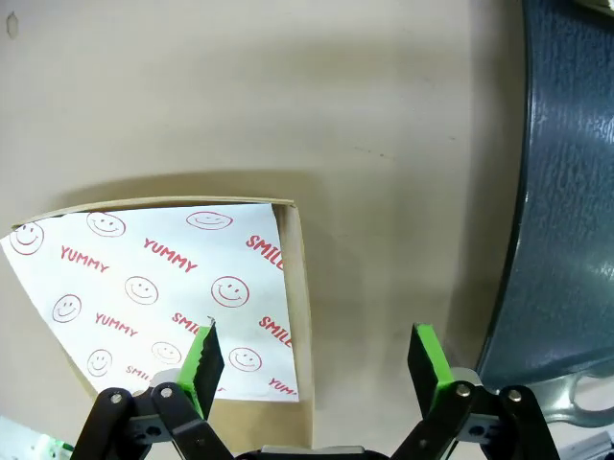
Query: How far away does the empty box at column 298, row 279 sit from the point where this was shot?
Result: Around 15.5cm.
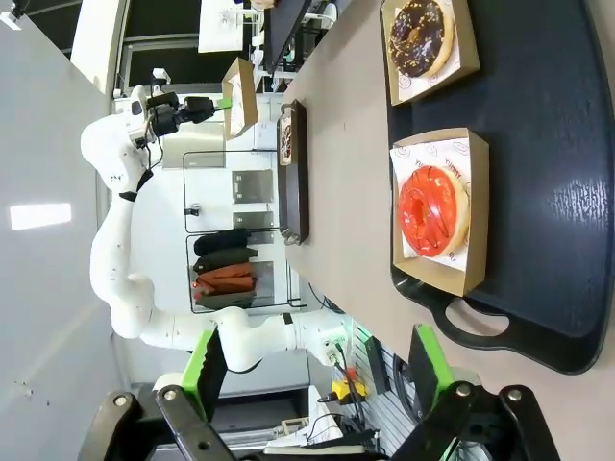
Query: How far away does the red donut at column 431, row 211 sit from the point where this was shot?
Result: Around 31.8cm.
